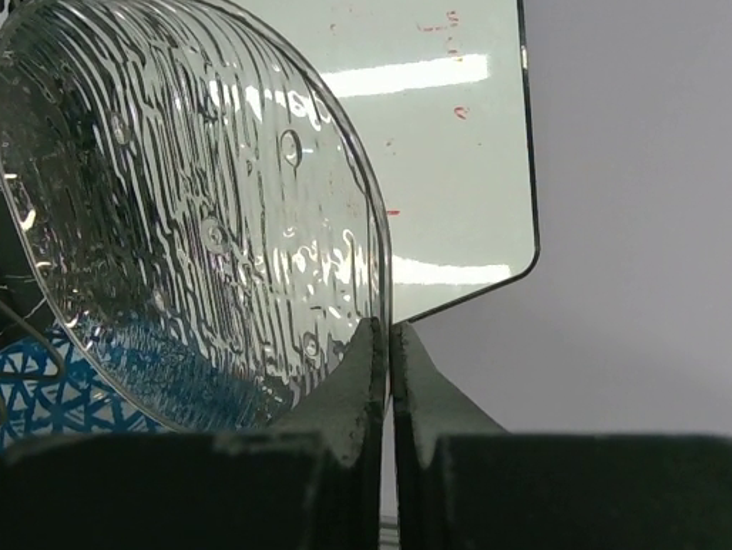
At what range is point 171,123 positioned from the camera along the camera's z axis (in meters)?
0.151

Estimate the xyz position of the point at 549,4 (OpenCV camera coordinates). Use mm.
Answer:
(146, -215, 427)

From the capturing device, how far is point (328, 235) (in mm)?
151

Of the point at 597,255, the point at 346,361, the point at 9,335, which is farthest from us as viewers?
the point at 597,255

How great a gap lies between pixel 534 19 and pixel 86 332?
0.402m

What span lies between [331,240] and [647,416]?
0.541m

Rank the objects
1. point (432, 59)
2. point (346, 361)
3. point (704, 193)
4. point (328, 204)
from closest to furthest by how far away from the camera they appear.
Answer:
point (346, 361) → point (328, 204) → point (432, 59) → point (704, 193)

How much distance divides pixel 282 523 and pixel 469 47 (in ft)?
1.417

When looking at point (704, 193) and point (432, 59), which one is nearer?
point (432, 59)

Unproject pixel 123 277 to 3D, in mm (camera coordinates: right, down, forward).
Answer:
(-78, 1, 183)

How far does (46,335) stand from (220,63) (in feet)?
0.752

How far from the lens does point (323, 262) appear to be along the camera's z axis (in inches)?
6.14

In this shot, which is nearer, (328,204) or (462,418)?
(462,418)

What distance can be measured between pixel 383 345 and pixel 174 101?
86 millimetres

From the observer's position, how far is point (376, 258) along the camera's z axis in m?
0.149

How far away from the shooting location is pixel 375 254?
0.488 ft

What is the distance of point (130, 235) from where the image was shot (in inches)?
6.84

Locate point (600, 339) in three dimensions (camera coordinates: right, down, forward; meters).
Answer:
(0.234, 0.065, 0.547)

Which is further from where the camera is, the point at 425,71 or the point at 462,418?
the point at 425,71

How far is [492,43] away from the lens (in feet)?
1.376

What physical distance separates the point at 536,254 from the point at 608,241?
0.068m

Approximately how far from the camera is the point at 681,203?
0.465 metres

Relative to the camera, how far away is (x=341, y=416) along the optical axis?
83 millimetres
